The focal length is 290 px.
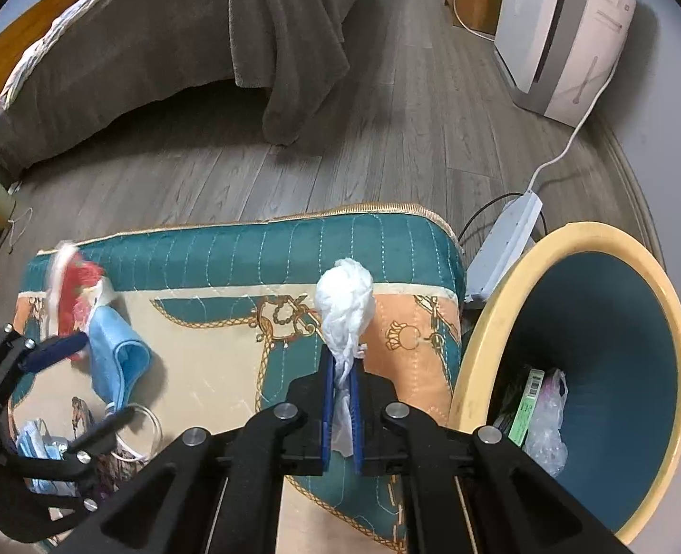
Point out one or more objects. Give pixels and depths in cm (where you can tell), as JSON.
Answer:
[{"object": "yellow-rimmed teal bin", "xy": [582, 235], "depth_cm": 14.0}, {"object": "grey blanket", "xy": [287, 44], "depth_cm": 38.7}, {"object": "crumpled white wad", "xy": [347, 297], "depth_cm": 10.2}, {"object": "white appliance", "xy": [569, 35]}, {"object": "power strip", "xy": [507, 249], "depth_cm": 36.4}]

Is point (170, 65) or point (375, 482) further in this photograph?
point (170, 65)

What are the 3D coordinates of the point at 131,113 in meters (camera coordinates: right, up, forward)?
(-0.760, 0.606, 0.738)

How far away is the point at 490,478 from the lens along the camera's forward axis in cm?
4.9

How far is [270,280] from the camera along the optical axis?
17.6 cm

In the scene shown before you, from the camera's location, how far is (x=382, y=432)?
73mm

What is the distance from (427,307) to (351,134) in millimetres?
500

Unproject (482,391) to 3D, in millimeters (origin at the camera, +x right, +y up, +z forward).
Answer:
(64, -51, 113)

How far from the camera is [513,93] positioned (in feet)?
1.915

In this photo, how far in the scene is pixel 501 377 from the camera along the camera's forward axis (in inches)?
10.85

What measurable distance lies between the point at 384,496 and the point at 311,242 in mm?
158

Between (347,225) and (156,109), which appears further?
(156,109)

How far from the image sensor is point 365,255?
178 millimetres

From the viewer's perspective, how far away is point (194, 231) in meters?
0.199

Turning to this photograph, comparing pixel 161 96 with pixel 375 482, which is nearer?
pixel 375 482

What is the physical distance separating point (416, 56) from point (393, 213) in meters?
0.839

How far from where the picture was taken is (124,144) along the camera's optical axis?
0.662 m

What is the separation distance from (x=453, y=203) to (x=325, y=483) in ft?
1.530
